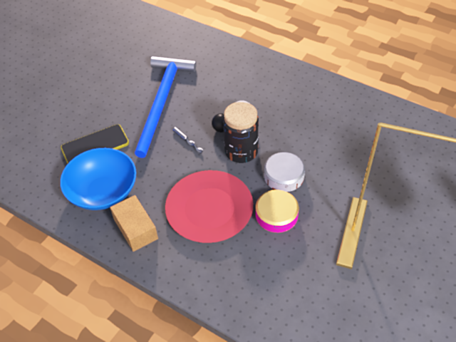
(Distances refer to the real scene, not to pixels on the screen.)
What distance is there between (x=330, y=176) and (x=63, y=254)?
1.179 m

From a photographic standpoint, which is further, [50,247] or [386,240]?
[50,247]

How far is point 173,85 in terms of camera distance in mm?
1424

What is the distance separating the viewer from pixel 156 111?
52.70 inches

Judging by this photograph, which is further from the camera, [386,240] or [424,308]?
[386,240]

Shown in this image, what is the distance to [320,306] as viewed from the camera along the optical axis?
105.6cm

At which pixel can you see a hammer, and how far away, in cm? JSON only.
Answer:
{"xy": [161, 97], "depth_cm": 136.5}

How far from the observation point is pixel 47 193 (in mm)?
1233

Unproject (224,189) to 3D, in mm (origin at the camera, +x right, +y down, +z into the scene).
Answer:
(-7, 39, 1218)

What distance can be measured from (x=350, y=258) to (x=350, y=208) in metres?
0.118

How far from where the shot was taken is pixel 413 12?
2838 millimetres

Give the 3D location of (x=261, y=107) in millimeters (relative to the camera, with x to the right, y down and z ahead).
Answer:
(79, -148, 1369)

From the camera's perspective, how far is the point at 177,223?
45.75 inches

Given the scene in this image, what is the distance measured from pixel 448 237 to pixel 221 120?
20.84 inches

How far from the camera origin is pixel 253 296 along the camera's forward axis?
1.073 metres

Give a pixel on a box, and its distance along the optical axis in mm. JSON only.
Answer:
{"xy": [134, 223], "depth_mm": 1126}

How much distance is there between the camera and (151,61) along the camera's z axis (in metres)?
1.447

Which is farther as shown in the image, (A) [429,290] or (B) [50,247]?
(B) [50,247]

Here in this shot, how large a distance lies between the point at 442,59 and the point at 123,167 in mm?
1883
